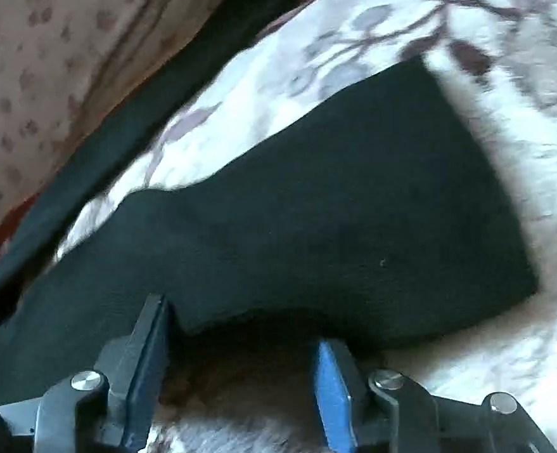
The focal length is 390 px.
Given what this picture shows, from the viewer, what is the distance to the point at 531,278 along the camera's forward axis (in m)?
0.095

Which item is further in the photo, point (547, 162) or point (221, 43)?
point (221, 43)

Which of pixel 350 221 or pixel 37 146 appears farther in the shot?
pixel 37 146

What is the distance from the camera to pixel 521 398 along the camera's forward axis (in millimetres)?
84

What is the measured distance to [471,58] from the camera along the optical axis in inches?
5.64

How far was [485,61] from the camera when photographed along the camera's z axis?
0.138 meters

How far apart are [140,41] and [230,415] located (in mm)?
393

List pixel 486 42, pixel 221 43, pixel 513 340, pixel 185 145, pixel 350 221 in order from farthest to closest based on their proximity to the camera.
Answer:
1. pixel 221 43
2. pixel 185 145
3. pixel 486 42
4. pixel 350 221
5. pixel 513 340

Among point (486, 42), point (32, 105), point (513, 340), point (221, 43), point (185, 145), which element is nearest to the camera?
point (513, 340)

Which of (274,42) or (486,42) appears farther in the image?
(274,42)

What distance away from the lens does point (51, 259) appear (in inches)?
11.78

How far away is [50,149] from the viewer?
0.475m

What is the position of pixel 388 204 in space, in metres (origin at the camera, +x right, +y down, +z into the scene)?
(0.034, -0.006, 0.118)

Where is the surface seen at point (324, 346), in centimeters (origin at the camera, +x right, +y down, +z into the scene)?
(1.3, 3.1, 9.9)

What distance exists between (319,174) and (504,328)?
0.266ft

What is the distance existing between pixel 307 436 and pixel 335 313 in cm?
4.6

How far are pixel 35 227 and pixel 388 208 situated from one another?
0.329 metres

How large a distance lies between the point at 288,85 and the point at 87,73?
1.048 ft

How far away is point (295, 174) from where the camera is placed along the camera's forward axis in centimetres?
14.5

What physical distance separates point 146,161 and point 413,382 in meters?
0.248

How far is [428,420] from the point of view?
0.222 feet

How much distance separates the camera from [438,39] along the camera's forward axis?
0.516ft

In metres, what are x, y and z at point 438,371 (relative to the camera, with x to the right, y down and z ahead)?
(0.047, 0.042, 0.102)
